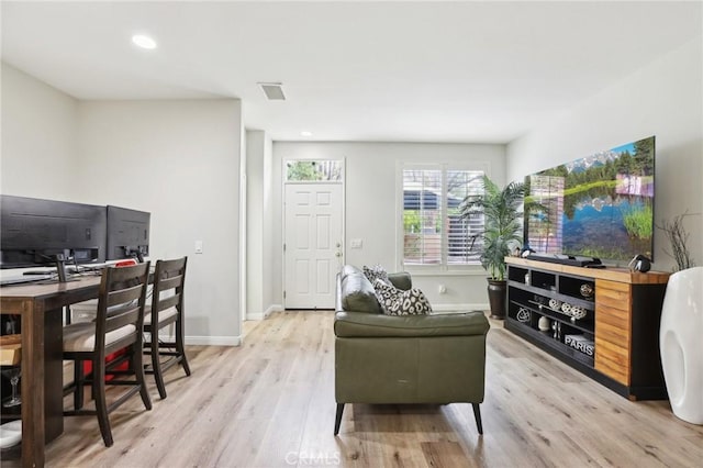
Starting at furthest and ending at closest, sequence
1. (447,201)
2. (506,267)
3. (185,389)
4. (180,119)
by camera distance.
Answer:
1. (447,201)
2. (506,267)
3. (180,119)
4. (185,389)

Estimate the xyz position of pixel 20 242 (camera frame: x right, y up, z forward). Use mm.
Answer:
(-1713, -43, 1911)

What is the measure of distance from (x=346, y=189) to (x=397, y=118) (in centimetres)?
151

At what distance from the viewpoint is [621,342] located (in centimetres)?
269

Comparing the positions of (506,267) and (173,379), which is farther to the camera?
(506,267)

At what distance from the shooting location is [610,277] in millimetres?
2777

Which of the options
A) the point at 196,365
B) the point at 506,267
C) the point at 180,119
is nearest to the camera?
the point at 196,365

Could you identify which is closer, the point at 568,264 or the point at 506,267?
the point at 568,264

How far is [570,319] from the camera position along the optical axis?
3.43 metres

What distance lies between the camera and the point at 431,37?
2.64 meters

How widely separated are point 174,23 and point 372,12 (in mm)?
1341

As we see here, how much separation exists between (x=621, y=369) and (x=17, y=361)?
3.68m

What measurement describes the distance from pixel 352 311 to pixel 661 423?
2054 millimetres

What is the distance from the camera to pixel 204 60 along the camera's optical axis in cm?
302

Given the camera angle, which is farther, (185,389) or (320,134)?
(320,134)

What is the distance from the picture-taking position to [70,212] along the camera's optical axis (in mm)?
2180

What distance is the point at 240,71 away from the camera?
10.6 ft

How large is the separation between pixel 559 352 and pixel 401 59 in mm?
2964

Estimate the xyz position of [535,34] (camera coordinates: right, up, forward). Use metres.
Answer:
(1.28, 1.39, 2.58)

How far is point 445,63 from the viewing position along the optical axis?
3.01 meters

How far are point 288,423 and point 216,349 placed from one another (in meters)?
1.76

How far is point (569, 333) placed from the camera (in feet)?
11.6

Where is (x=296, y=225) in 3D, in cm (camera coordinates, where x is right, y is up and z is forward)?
(-85, 13, 564)
